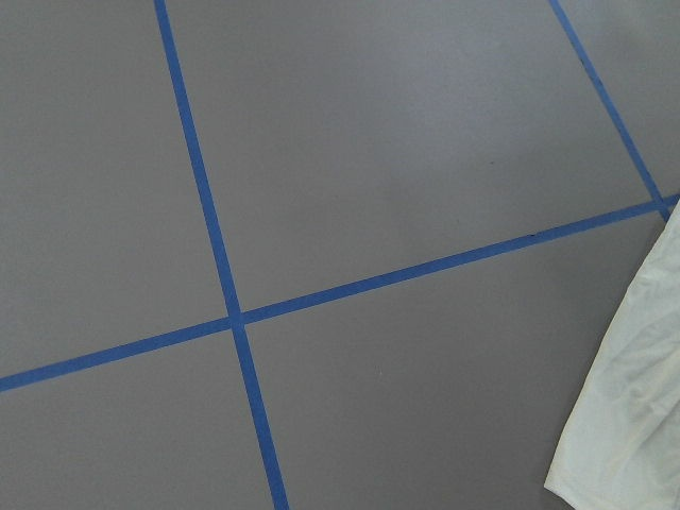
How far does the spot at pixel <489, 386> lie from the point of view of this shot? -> Around 39.1 centimetres
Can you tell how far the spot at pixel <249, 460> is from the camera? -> Around 35.6 centimetres
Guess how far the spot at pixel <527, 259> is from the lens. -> Around 42.9 centimetres
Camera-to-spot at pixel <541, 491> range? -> Around 37.1 centimetres
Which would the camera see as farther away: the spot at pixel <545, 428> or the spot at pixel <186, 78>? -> The spot at pixel <186, 78>
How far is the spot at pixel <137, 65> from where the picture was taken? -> Around 44.7 centimetres
